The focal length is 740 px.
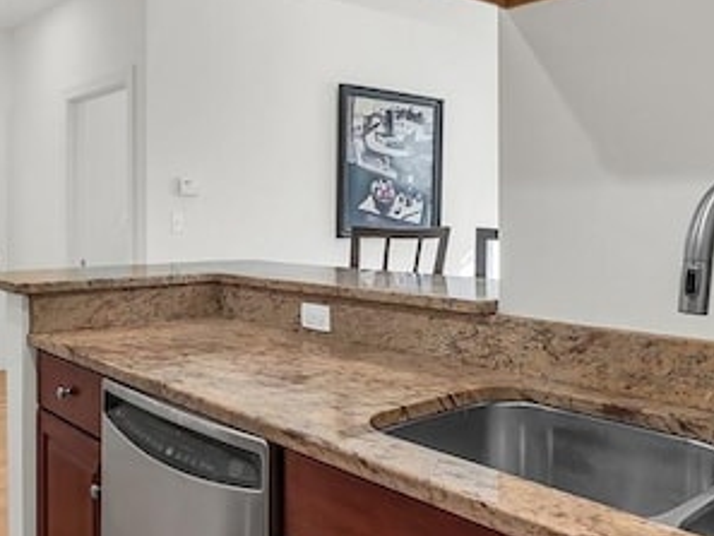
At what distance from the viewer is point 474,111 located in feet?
19.6

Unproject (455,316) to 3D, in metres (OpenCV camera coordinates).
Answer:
(0.21, 0.10, 1.76)

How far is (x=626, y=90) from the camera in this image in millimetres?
1473

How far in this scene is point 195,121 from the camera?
411 cm

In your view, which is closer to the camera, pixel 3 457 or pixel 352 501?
pixel 352 501

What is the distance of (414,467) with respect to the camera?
3.50 ft

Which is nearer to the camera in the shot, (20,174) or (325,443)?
(325,443)

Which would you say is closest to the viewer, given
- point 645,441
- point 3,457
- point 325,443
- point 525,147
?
point 325,443

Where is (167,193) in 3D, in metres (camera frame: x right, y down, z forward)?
(-1.06, -0.42, 4.01)

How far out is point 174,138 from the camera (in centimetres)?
401

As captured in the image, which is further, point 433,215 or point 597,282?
point 433,215

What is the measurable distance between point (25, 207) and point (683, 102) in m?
4.88

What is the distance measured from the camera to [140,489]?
152 centimetres

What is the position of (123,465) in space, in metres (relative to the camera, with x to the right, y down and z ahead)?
(-0.50, 0.41, 1.57)

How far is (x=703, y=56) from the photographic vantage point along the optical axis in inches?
54.0

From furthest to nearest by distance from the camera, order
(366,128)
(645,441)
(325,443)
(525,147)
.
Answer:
1. (366,128)
2. (525,147)
3. (645,441)
4. (325,443)

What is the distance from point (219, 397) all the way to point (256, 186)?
10.5 feet

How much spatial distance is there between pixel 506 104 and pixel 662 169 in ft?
1.18

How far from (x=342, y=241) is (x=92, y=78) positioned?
6.33ft

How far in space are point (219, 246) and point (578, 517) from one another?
3.61 m

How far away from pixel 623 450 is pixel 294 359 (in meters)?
0.72

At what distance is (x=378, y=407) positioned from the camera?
1.37 meters

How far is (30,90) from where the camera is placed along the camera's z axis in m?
5.08
